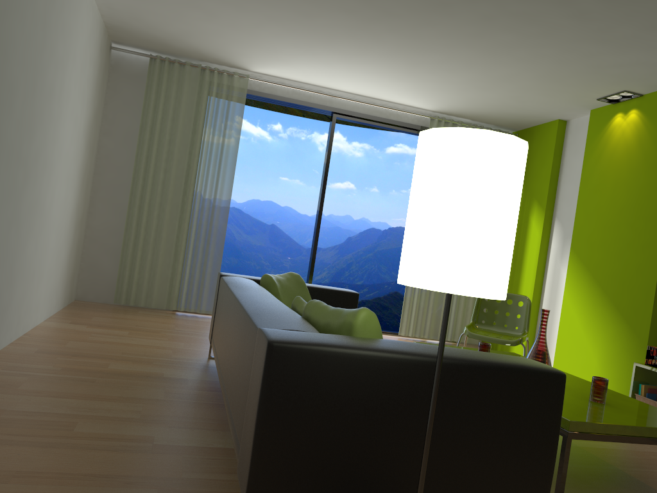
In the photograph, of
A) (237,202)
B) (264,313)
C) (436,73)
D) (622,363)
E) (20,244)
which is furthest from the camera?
(237,202)

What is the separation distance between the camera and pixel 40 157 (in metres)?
3.73

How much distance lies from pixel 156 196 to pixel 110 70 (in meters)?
1.36

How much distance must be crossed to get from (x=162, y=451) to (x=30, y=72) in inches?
90.9

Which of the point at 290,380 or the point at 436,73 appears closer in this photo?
the point at 290,380

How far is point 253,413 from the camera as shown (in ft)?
5.55

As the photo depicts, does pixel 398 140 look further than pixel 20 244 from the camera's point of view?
Yes

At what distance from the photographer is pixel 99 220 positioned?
5853mm

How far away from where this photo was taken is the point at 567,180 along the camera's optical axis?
5.98m

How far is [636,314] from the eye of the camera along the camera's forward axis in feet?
15.4

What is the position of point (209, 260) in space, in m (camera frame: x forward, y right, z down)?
(5.99, -1.25, 0.15)

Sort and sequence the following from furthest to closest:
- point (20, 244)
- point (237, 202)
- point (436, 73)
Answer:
point (237, 202) > point (436, 73) > point (20, 244)

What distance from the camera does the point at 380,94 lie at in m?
6.18

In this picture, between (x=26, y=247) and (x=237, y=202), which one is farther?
(x=237, y=202)

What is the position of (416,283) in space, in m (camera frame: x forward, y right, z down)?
(1.39, 0.21, 0.09)

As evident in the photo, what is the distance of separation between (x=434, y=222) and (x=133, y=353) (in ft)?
10.1

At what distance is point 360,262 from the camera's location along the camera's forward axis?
12.7 meters

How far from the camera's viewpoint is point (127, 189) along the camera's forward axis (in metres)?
5.91

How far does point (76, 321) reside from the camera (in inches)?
185

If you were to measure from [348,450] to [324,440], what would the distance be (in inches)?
3.2

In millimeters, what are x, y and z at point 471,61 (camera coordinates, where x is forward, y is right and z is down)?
(4779, 1204, -1555)

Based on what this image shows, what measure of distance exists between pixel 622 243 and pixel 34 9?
4.75 m

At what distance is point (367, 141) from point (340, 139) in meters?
0.61
